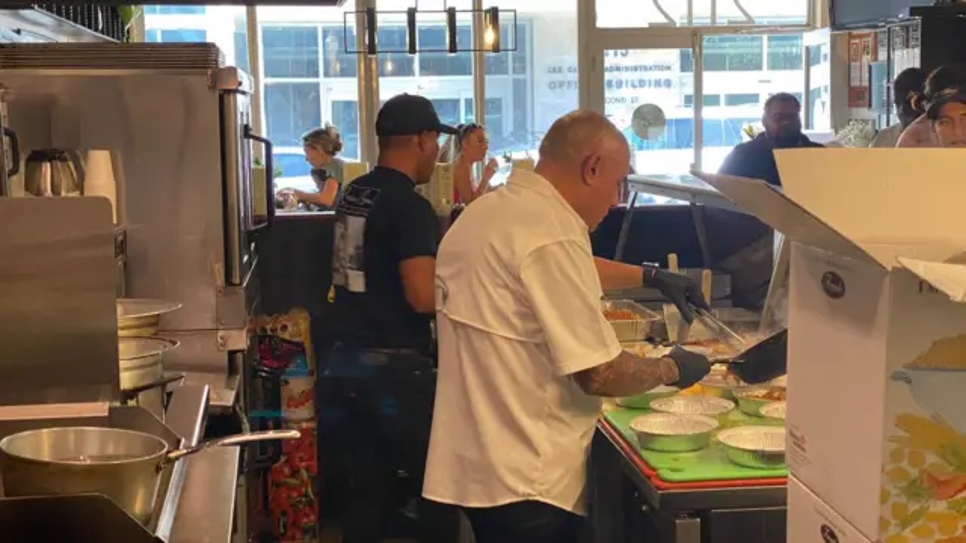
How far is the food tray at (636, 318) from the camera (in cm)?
344.7
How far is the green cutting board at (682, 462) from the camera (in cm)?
220.3
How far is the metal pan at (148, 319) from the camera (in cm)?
262.3
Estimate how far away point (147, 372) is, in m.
2.27
